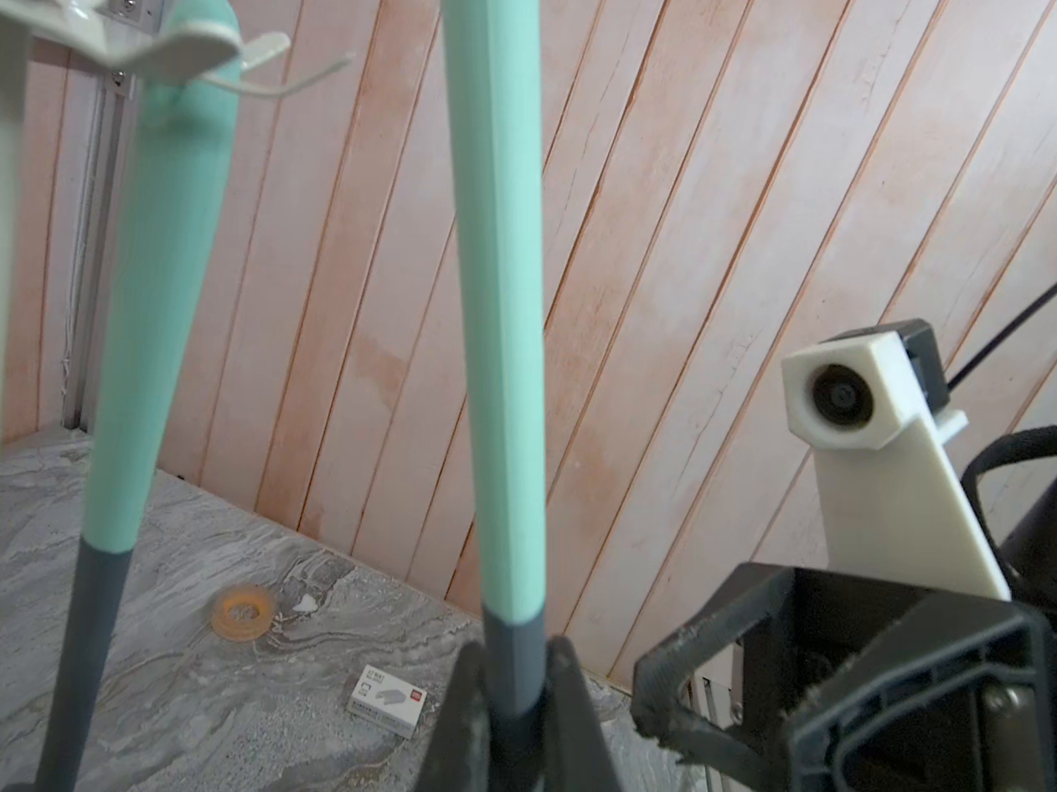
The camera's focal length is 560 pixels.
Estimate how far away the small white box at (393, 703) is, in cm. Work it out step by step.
Physical size ≈ 5.4 cm
Edges: (355, 686), (419, 715)
Apparent size = √((419 − 355)² + (715 − 686)²) = 70 px
Distance = focal length × physical size / apparent size = 560 × 5.4 / 70 = 43.2 cm
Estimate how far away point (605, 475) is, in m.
0.577
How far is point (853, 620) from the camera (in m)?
0.177
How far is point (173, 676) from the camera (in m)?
0.409
